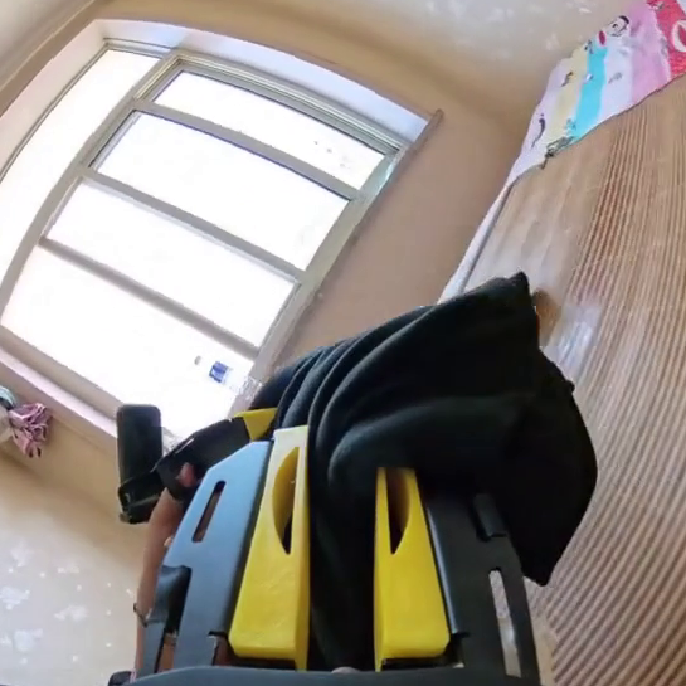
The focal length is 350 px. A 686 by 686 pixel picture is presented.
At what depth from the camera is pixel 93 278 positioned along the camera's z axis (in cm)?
149.3

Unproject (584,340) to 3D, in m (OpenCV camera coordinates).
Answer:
(0.288, -0.019, 0.373)

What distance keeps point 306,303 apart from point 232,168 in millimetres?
846

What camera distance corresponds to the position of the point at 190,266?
1.57 meters

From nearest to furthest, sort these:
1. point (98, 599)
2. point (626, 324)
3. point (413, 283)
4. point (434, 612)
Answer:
point (434, 612)
point (626, 324)
point (98, 599)
point (413, 283)

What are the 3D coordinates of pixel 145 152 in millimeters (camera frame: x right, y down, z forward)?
(-1000, -1060, 1610)

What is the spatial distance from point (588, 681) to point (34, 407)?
1825 mm

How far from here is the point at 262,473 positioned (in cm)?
9.1

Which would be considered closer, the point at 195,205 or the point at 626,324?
the point at 626,324

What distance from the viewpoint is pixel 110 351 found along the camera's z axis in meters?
1.47

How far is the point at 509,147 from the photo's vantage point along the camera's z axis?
150.4 cm

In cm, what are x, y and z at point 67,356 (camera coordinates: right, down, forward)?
(-133.0, -1.5, 142.6)

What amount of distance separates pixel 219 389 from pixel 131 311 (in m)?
0.58

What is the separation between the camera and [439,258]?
144.1 centimetres

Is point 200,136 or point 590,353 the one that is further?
point 200,136

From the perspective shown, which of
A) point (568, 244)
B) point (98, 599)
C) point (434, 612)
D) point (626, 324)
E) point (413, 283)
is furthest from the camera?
point (413, 283)

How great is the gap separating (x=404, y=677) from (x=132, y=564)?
5.128 feet

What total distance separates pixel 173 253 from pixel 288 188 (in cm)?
62.2

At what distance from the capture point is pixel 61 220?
4.941 ft

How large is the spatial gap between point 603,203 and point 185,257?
1.58m

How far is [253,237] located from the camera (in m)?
1.62

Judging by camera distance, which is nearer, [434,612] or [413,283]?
[434,612]

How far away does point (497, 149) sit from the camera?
1.50m
